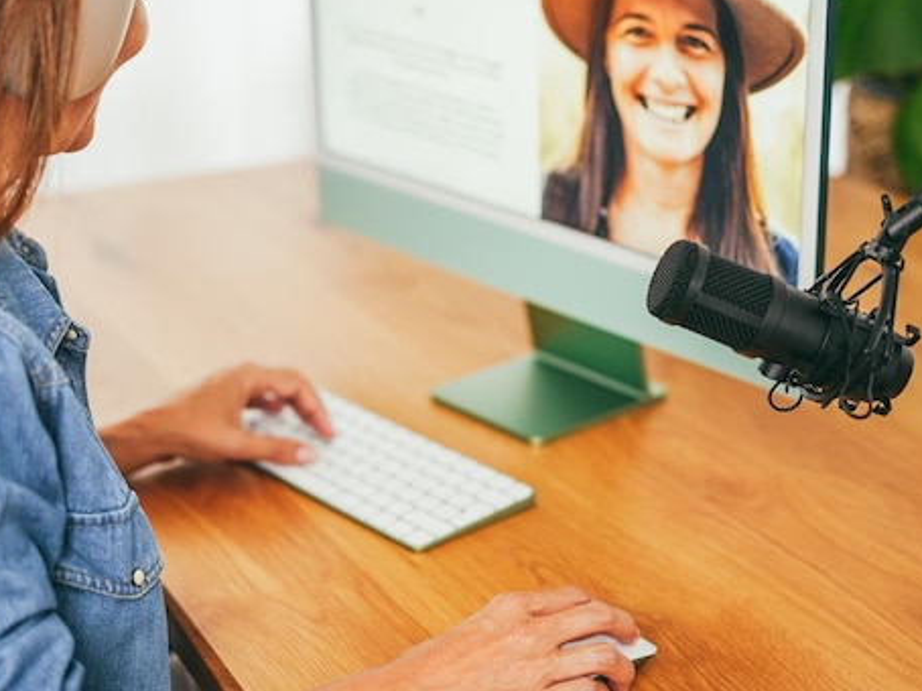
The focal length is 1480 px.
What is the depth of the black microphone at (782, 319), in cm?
89.3
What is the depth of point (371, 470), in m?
1.17
